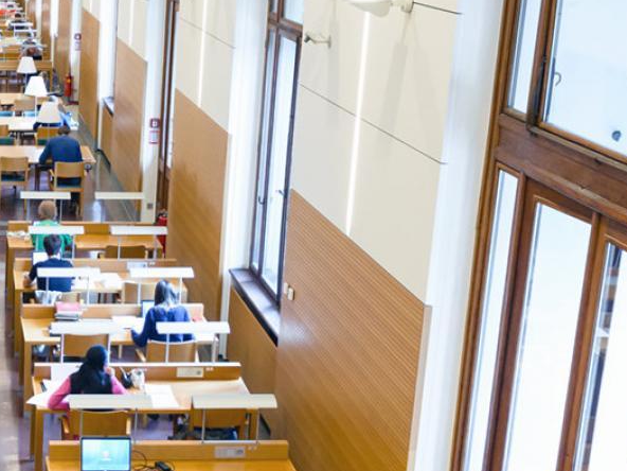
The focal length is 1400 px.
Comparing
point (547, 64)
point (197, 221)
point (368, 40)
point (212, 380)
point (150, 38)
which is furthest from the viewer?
point (150, 38)

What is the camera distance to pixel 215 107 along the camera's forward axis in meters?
12.8

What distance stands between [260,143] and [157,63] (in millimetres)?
5068

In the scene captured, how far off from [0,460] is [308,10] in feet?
12.9

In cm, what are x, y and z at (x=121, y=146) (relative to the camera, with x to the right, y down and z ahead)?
(-269, -126, 1971)

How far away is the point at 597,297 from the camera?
20.3 ft

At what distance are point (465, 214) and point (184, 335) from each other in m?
3.73

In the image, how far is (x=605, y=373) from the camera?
6.18 metres

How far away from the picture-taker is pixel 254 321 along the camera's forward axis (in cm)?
1110

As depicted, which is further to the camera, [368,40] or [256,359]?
[256,359]

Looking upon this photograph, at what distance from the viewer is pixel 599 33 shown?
636 cm

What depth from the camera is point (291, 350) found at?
989 centimetres

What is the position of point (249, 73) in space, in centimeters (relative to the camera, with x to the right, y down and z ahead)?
(-55, -135, 1194)

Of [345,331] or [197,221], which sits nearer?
[345,331]

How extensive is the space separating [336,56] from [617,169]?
11.3 feet

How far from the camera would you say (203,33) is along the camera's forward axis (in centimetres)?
1338

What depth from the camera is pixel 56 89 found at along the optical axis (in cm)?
2867

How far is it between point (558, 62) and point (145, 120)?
10784 mm

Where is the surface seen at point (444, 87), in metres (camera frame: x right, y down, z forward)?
(0.62, -0.72, 7.27)

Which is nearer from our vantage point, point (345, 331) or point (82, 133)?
point (345, 331)

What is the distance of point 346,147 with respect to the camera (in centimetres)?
885

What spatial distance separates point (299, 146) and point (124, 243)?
425 cm

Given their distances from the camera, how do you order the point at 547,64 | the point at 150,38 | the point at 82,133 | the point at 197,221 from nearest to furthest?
the point at 547,64, the point at 197,221, the point at 150,38, the point at 82,133
